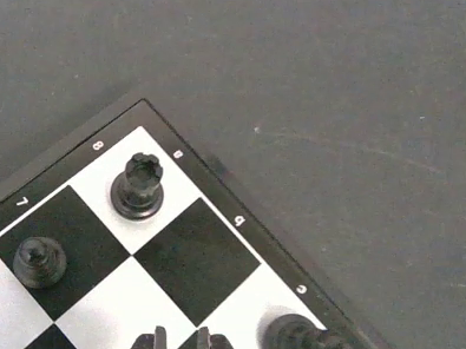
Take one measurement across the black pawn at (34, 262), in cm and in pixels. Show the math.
True size ≈ 1.5 cm
Endpoints: (13, 262), (66, 262)
Size in the image = 66 − 13 = 53 px
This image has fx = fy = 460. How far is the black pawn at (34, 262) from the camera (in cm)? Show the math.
Distance = focal length × true size ÷ size in the image = 460 × 1.5 ÷ 53 = 13.0 cm
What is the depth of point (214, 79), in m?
0.194
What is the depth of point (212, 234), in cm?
15.8
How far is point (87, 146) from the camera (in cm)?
15.9
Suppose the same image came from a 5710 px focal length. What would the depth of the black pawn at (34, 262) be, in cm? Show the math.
Distance = focal length × true size ÷ size in the image = 5710 × 1.5 ÷ 53 = 161.6 cm
